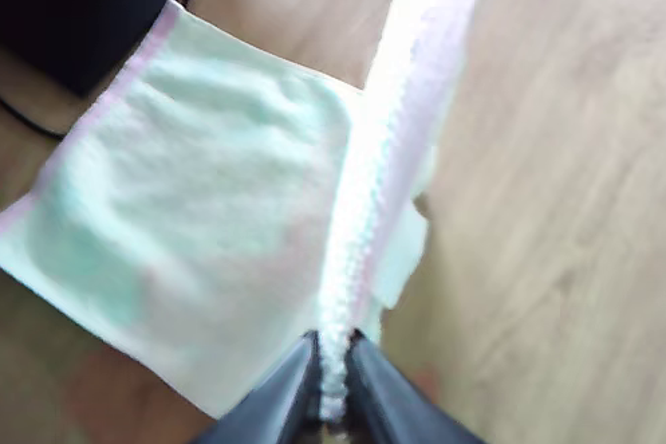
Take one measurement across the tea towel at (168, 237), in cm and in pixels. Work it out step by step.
Actual span ≈ 22.7 cm
Edge pixels: (99, 337), (290, 63)
Span in pixels = √((290 - 99)² + (337 - 63)²) = 334 px
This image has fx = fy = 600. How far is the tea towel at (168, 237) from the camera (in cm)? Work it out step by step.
Depth = focal length · actual span / span in pixels = 600 · 22.7 / 334 = 40.8 cm
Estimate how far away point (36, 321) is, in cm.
38.6
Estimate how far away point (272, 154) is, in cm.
41.4
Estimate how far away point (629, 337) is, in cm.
35.0
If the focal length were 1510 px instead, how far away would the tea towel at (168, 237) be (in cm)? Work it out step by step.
Depth = focal length · actual span / span in pixels = 1510 · 22.7 / 334 = 102.6 cm
